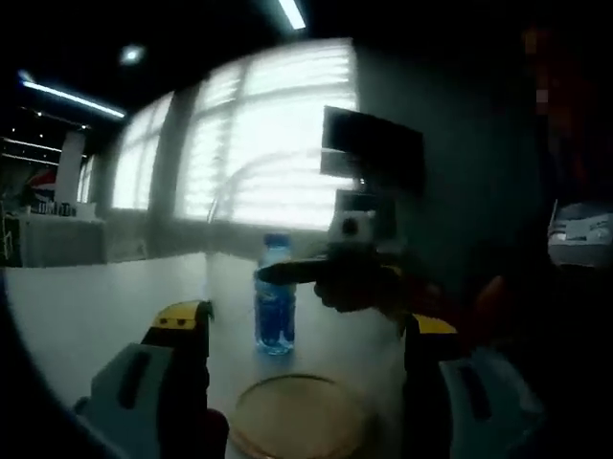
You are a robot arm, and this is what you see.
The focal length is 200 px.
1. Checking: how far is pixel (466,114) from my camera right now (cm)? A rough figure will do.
104 centimetres.
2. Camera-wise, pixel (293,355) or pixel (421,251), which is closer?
Pixel (293,355).
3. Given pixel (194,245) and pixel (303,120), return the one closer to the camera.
Pixel (303,120).
